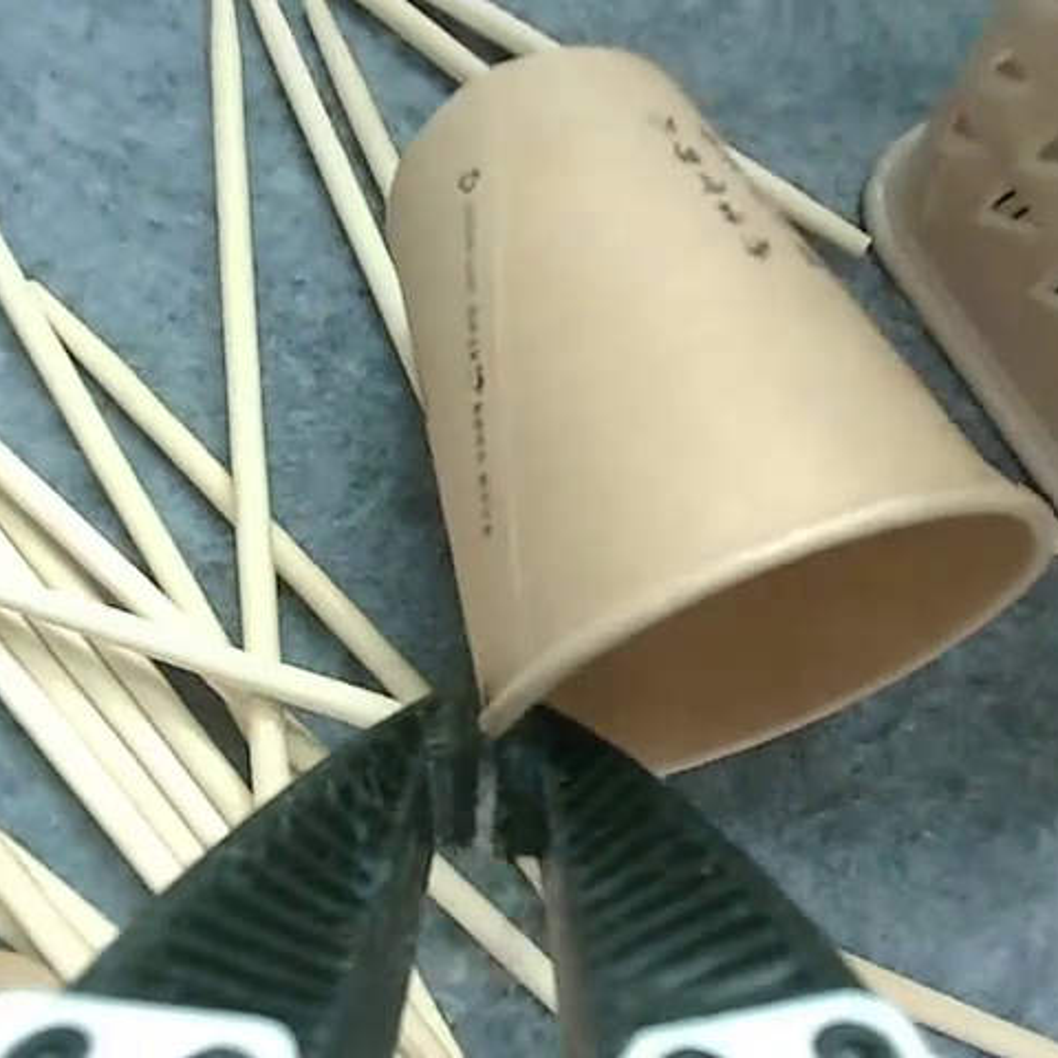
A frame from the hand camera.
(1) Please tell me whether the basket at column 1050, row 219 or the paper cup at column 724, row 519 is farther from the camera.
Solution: Farther: the basket
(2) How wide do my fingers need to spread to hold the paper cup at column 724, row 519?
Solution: Maybe 2.3 in.
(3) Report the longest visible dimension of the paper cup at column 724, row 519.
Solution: I'd put the paper cup at column 724, row 519 at 3.9 in.
